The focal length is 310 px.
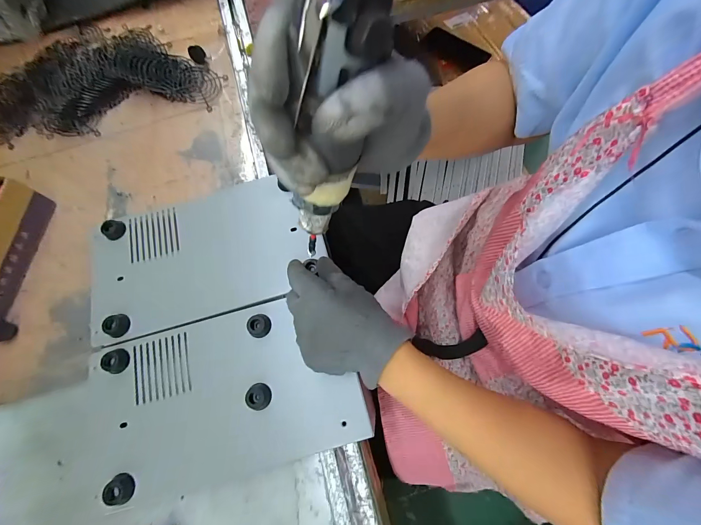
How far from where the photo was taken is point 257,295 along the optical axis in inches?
13.48

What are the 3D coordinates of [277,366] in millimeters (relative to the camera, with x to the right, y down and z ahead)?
(-77, 109, 324)

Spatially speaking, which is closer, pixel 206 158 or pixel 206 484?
pixel 206 484

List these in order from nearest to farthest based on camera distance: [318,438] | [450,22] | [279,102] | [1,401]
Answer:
[279,102] → [318,438] → [1,401] → [450,22]

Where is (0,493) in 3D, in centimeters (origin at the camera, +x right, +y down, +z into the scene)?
(-34.8, 23.1, 30.7)

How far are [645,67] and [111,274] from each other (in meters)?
0.488

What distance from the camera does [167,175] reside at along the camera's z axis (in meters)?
0.416

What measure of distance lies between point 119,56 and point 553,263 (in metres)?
0.605

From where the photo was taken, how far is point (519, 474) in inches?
9.38

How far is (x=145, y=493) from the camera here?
295mm

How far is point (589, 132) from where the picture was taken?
18.4 cm

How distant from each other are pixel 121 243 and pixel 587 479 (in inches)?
19.55

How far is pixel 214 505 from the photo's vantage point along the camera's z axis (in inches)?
11.74

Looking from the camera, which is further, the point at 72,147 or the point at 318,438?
the point at 72,147

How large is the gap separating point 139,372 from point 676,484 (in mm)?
430

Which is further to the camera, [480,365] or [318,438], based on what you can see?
[480,365]

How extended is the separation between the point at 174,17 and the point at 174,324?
1.635 feet

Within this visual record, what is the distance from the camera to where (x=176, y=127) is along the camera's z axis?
1.441 ft

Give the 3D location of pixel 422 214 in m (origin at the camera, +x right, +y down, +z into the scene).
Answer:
(0.114, -0.075, 0.485)

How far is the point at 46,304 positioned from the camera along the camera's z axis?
369 millimetres

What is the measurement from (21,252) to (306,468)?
417 millimetres

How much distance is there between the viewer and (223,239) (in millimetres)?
366

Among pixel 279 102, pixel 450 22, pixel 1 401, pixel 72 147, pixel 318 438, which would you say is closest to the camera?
pixel 279 102
